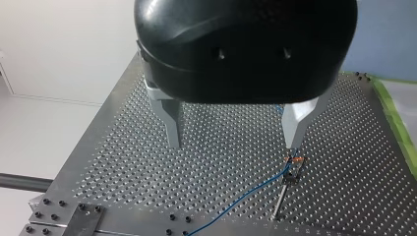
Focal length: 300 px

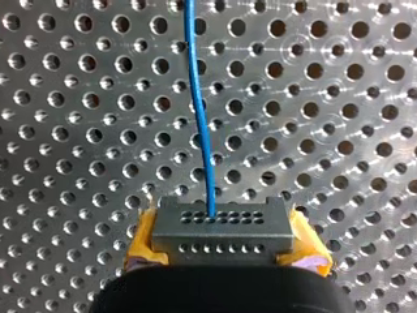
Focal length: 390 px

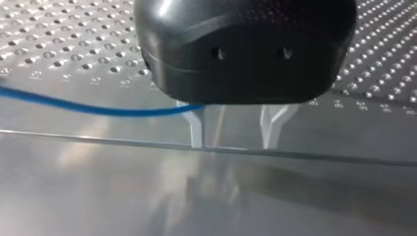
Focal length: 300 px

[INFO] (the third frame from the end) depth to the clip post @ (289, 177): 0.502 m
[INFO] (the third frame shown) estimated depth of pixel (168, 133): 0.186 m
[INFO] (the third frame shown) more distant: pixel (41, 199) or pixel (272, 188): pixel (272, 188)
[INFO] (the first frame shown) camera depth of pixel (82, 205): 0.567 m
